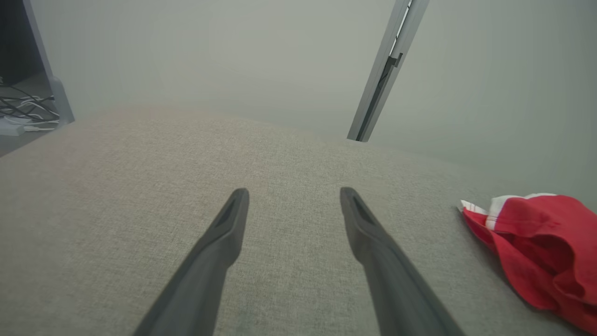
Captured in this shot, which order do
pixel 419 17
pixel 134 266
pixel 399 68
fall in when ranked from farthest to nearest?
pixel 399 68 → pixel 419 17 → pixel 134 266

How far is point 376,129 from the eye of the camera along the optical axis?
2.349 feet

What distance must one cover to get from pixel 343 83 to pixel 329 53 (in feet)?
0.280

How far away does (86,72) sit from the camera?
26.91 inches

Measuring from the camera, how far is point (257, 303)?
15.7 centimetres

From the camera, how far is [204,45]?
1.996 ft

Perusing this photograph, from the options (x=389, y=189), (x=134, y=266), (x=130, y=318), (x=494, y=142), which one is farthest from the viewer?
(x=494, y=142)

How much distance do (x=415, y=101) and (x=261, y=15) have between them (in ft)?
1.556

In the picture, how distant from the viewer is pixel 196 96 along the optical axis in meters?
0.696

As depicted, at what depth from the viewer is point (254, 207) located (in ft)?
0.736

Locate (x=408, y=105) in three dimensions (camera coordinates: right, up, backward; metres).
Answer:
(0.321, 0.213, -0.661)

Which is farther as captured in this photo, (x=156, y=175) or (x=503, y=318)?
(x=156, y=175)

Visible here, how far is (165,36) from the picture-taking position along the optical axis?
23.77 inches

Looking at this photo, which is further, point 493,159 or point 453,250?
point 493,159

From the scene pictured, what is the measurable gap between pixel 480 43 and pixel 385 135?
32.2cm

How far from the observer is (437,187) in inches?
12.77

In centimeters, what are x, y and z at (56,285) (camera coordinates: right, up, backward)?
(-15.9, -7.0, -14.2)

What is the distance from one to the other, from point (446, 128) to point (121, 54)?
98.4 cm

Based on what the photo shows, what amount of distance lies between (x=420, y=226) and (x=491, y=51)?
0.603 metres

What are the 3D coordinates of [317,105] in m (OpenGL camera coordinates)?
(0.057, 0.215, -0.676)

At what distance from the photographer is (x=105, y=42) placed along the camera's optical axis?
2.055ft

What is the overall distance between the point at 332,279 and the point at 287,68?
0.586 m

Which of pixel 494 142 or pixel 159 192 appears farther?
pixel 494 142
